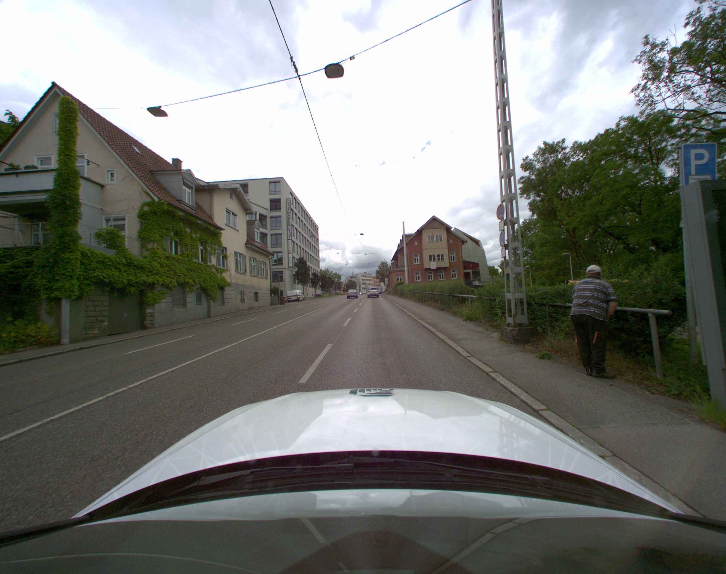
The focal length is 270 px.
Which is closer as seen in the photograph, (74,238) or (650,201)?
(74,238)

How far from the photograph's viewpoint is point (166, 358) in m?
6.75

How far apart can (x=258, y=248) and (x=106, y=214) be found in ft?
44.0

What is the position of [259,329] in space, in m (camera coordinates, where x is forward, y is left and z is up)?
(11.18, 4.47, -1.79)

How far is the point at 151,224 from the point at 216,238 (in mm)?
6197

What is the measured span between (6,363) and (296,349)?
8295 mm

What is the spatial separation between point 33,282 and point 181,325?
20.1 ft

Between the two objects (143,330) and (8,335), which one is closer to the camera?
(8,335)

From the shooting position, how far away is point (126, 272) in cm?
1274

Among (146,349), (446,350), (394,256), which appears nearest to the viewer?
(446,350)

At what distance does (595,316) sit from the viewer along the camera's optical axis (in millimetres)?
4049

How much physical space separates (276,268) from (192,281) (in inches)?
1332

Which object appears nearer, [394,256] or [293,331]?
[293,331]

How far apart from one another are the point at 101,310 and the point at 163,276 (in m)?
3.91

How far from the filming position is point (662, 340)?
377 centimetres

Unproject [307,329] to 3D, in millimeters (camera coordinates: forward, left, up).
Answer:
(10444, 2342, -1662)

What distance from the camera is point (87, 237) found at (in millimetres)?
11641

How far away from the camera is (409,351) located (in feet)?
20.9

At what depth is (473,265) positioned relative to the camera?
59243 millimetres

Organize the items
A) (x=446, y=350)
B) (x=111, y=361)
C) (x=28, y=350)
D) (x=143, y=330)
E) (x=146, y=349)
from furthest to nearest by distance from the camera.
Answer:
1. (x=143, y=330)
2. (x=28, y=350)
3. (x=146, y=349)
4. (x=111, y=361)
5. (x=446, y=350)

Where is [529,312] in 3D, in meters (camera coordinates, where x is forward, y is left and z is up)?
(6.42, -3.82, -0.63)

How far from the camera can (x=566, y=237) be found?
111 ft

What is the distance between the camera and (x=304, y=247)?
6714cm
